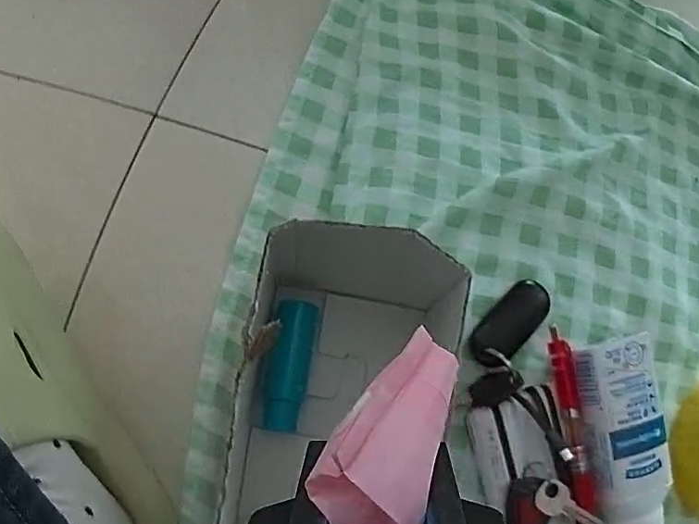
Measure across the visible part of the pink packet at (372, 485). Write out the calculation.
Real size ≈ 1.9 cm
Edge pixels: (310, 473), (427, 496)
Apparent size = √((427 − 310)² + (496 − 473)²) = 119 px
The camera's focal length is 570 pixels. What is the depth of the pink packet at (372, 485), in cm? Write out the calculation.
Distance from the camera = focal length × real size ÷ apparent size = 570 × 1.9 ÷ 119 = 9.1 cm
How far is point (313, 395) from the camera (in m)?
0.342
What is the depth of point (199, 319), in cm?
35.3
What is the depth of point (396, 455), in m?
0.094
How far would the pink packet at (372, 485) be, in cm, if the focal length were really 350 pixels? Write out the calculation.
Distance from the camera = focal length × real size ÷ apparent size = 350 × 1.9 ÷ 119 = 5.6 cm
